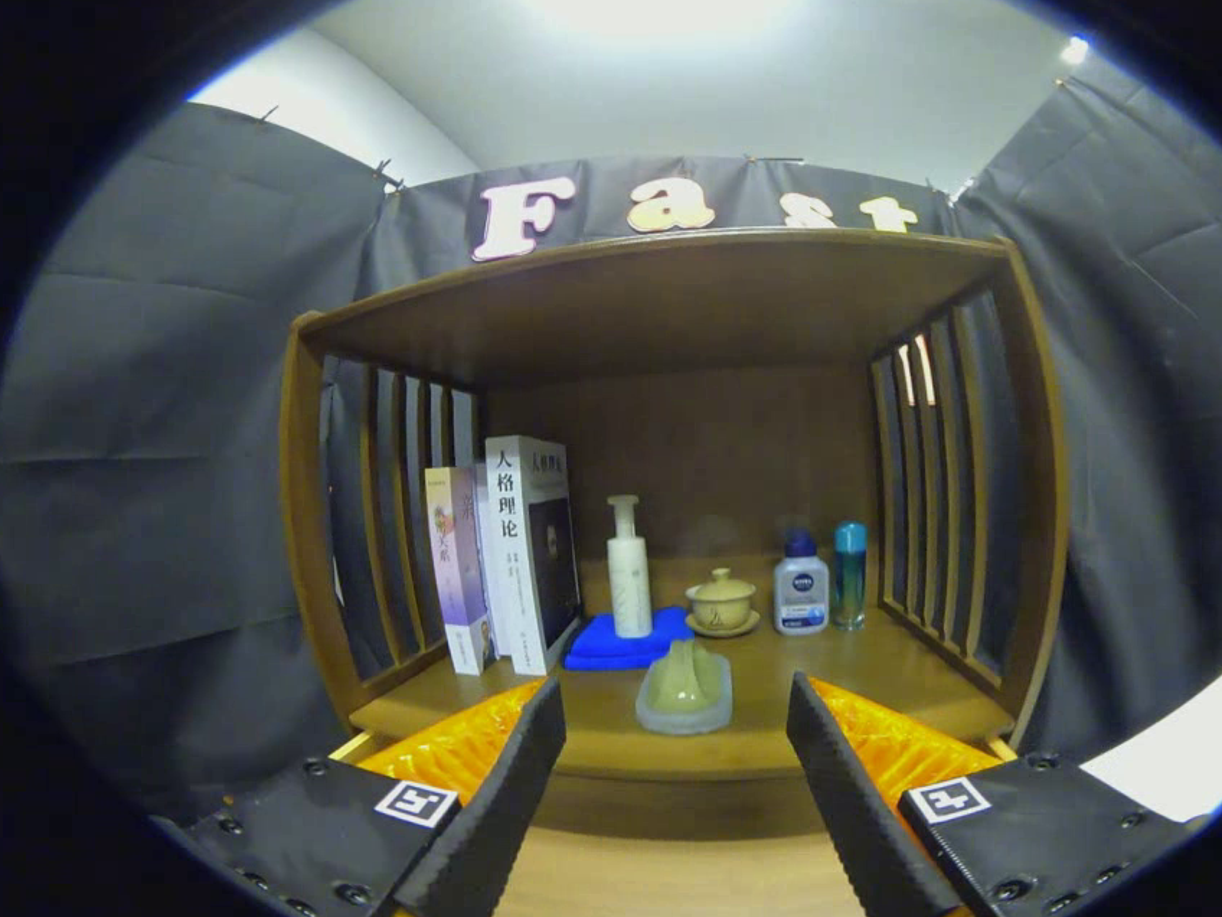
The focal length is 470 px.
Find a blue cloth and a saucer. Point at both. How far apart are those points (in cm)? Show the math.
Blue cloth: pixel (604, 650), depth ~ 44.5 cm
Saucer: pixel (751, 622), depth ~ 52.3 cm
Offset across the image ~ 15.7 cm
Depth offset = 52.3 - 44.5 = 7.8 cm
Straight-line distance = sqrt(offset across the image**2 + depth offset**2) = sqrt(15.7**2 + 7.8**2) = 17.5 cm
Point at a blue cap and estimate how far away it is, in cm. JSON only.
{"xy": [848, 539], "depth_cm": 49.7}
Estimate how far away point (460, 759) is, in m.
0.087
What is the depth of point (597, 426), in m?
0.604
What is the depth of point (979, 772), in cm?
6.7
